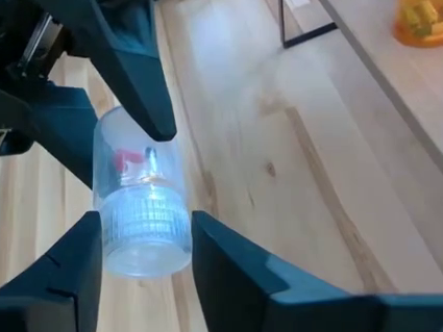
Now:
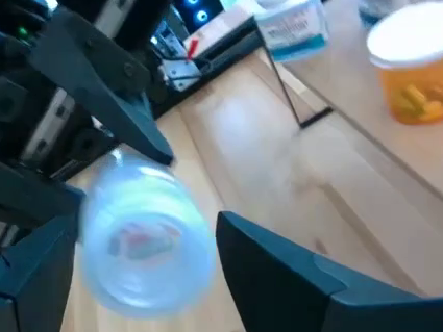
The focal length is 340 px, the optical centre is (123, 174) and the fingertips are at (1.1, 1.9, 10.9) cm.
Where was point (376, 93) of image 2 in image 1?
[386, 3]
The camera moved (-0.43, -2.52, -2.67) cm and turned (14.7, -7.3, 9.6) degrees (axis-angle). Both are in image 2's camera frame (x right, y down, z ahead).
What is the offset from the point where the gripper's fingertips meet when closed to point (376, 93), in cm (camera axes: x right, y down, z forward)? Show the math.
Match in image 1: (386, 3)
Lens distortion: small
With the camera's turn undone = (386, 3) rotated by (-14.7, 7.3, -9.6) degrees = (402, 47)
Disparity in y = 47 - 93 = -46 px
Pixels from centre = 47 - 174 = -127 px
Depth = (focal length * move down - pixels from centre * move ahead) / disparity = (340 * (-2.52) - (-127) * (-2.67)) / (-46) = (-856.8 - 339.09) / (-46) = -1195.89 / (-46) = 26.0 cm
Right of the camera ~ 19.7 cm
Down from the camera ~ -6.4 cm
Offset = (right, down, depth) - fingertips = (19.7, -6.4, 26.0) - (1.1, 1.9, 10.9) = (18.6, -8.3, 15.1) cm
Between the fingers? no
